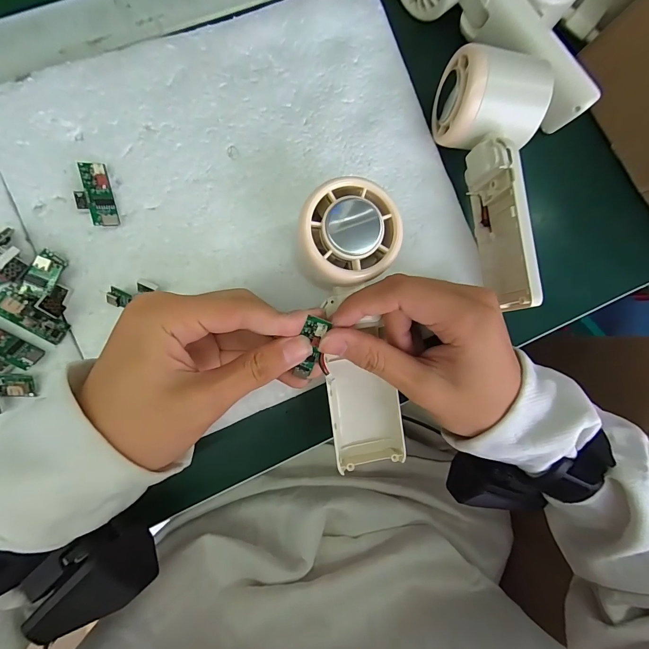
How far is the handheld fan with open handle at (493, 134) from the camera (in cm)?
22.8
